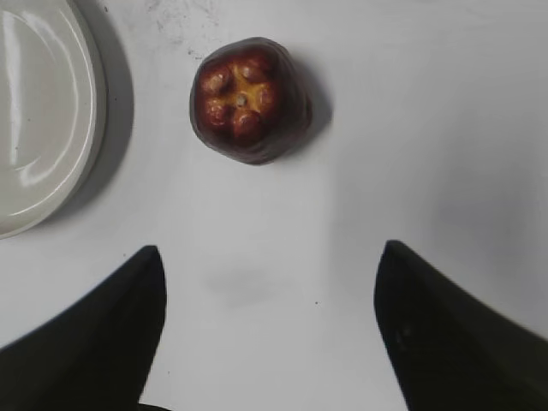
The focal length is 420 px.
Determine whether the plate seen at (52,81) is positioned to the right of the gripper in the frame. no
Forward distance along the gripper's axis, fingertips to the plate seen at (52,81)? around 7.8 inches
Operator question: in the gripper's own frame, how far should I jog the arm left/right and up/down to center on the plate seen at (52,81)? left by 5.7 inches and up by 0.8 inches
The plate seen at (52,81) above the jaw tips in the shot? yes
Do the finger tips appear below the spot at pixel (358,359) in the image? no
